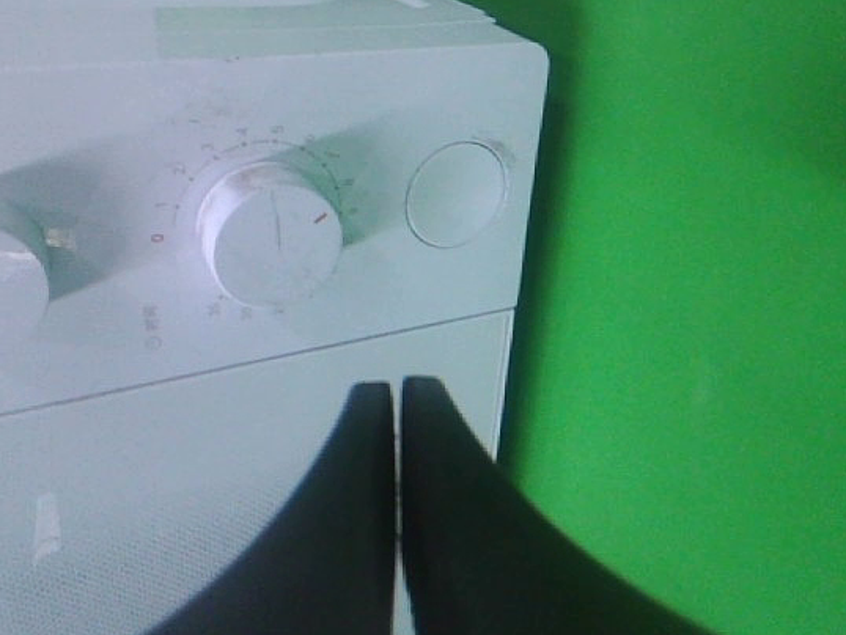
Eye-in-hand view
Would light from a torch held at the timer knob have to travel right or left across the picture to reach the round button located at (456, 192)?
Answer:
right
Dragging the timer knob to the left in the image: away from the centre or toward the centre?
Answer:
away from the centre
